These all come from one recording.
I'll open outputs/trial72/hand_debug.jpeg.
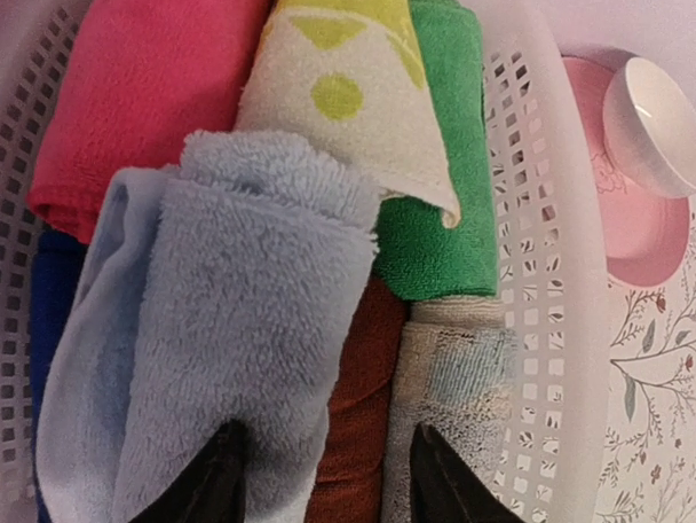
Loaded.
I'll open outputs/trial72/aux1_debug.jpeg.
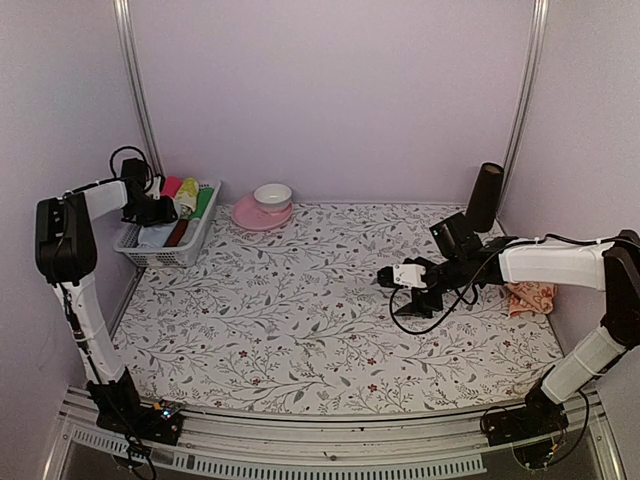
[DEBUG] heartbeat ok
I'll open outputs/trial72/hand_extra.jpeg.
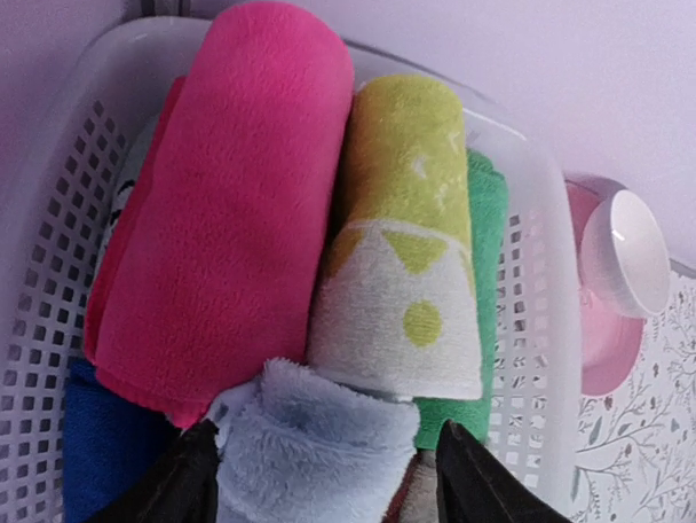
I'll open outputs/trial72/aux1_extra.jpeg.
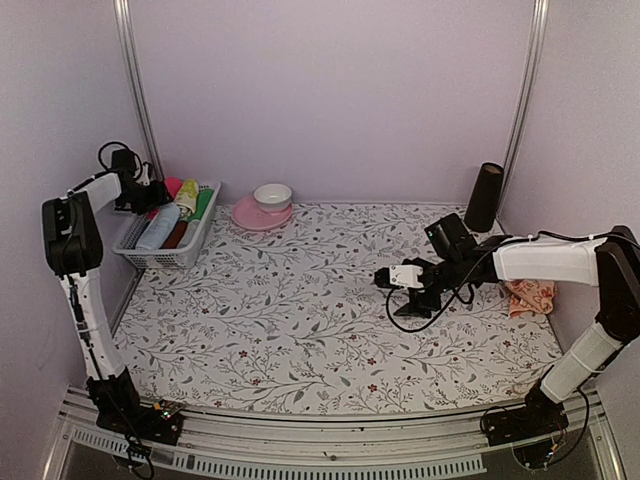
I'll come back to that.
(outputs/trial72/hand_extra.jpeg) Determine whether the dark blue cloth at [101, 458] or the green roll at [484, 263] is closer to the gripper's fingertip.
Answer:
dark blue cloth
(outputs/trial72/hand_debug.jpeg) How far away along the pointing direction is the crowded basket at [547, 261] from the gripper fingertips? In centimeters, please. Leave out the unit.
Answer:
6.2
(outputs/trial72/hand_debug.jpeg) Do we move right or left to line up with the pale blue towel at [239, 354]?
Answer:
left
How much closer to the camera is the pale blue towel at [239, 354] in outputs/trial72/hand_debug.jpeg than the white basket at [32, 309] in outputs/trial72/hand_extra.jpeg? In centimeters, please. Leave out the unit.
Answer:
4.3
